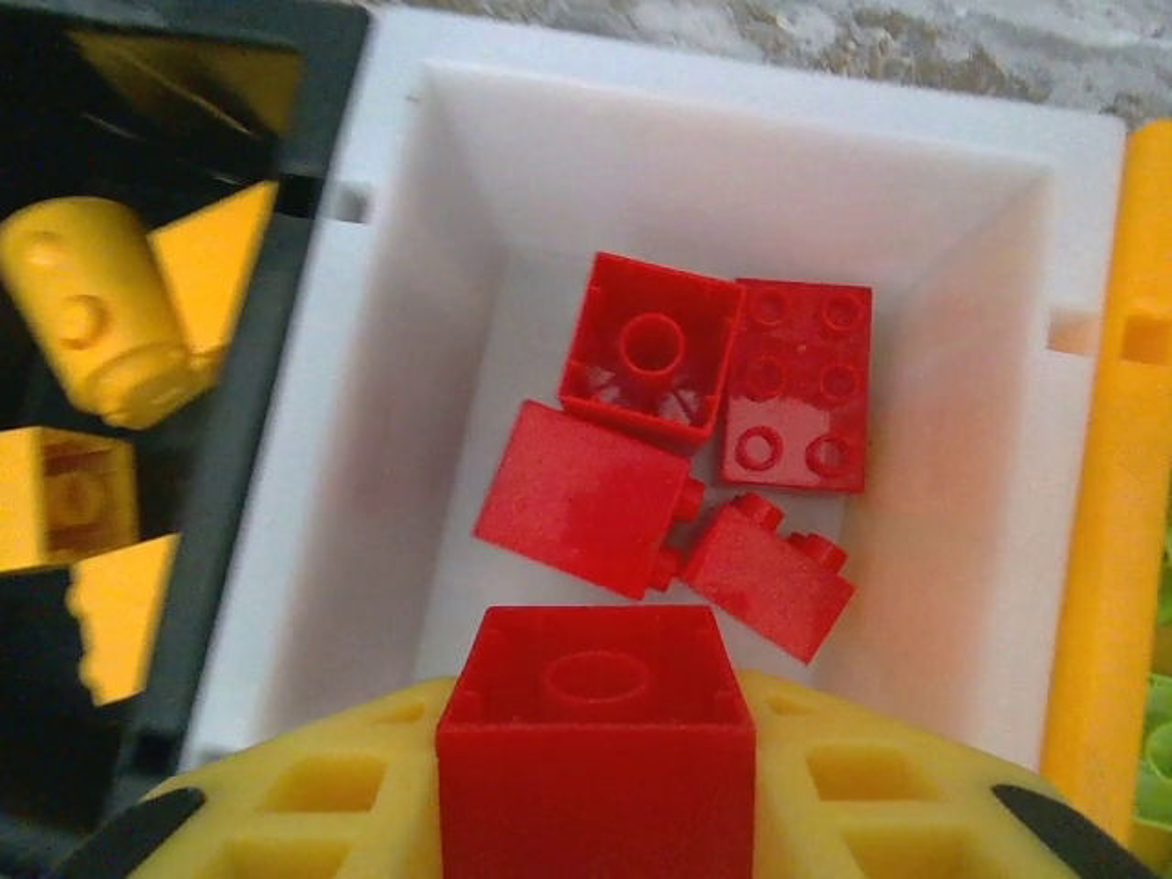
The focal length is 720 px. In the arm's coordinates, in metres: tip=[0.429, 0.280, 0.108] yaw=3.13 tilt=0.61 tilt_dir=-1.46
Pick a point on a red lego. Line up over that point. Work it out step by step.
Red lego: at (596, 742)
Where the gripper would land: (596, 711)
Error right in the image ≈ 0.002 m
Error up in the image ≈ 0.003 m
Image right, in the arm's axes = (cos(yaw), sin(yaw)) = (cos(3.13), sin(3.13)) = (-1.000, 0.012)
Image up, in the arm's axes = (-sin(yaw), cos(yaw)) = (-0.012, -1.000)
Move = error right × image right + error up × image up = 0.002 × (-1.000, 0.012) + 0.003 × (-0.012, -1.000) = (-0.002, -0.003) m
Target = tip + move = (0.429, 0.280) + (-0.002, -0.003) = (0.427, 0.277) m
Distance to move = √((-0.002)² + (-0.003)²) = 0.004 m
Lined up to begin with (within 0.02 m)? 0.004 < 0.02, so yes
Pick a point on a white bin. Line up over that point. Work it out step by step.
White bin: at (367, 458)
Where the gripper would land: (596, 711)
Error right in the image ≈ -0.040 m
Error up in the image ≈ 0.038 m
Image right, in the arm's axes = (cos(yaw), sin(yaw)) = (cos(3.13), sin(3.13)) = (-1.000, 0.012)
Image up, in the arm's axes = (-sin(yaw), cos(yaw)) = (-0.012, -1.000)
Move = error right × image right + error up × image up = -0.040 × (-1.000, 0.012) + 0.038 × (-0.012, -1.000) = (0.040, -0.038) m
Target = tip + move = (0.429, 0.280) + (0.040, -0.038) = (0.469, 0.242) m
Distance to move = √(0.040² + (-0.038)²) = 0.055 m
Lined up to begin with (within 0.02 m)? 0.055 ≥ 0.02, so no
